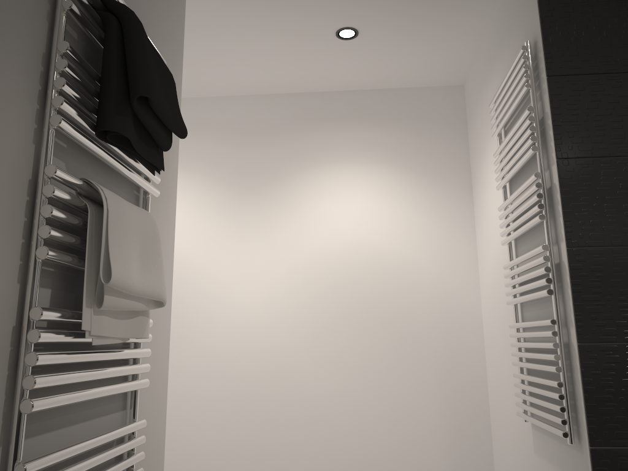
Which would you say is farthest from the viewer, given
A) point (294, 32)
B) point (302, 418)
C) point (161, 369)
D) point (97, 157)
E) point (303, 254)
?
point (303, 254)

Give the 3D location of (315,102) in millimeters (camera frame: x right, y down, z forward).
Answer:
(9, -652, 3086)

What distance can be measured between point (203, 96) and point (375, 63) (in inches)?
40.2

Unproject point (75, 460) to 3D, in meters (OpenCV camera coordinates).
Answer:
(-0.45, 0.46, 1.02)

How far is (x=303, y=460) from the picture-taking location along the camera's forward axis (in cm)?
267

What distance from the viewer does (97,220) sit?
1.02m

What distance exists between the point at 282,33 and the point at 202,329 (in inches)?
60.7

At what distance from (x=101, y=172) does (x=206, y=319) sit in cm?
182

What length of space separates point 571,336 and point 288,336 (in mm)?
1522

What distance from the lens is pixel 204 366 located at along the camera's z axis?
281cm

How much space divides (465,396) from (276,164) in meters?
1.55

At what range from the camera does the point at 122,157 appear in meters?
1.19

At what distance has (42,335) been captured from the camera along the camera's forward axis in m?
0.85

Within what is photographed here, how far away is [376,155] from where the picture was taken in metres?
2.99

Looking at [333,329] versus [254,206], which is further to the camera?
[254,206]

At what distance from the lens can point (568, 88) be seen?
174 centimetres

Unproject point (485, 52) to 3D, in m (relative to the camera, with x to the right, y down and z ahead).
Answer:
(0.80, -0.77, 2.54)

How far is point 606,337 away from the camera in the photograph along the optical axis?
1.56 metres

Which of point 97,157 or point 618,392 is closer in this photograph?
point 97,157

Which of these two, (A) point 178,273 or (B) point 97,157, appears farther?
(A) point 178,273

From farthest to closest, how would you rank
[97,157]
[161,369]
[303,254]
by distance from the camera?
[303,254] > [161,369] > [97,157]

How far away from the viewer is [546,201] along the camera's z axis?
1.72 metres

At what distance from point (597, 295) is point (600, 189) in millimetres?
324
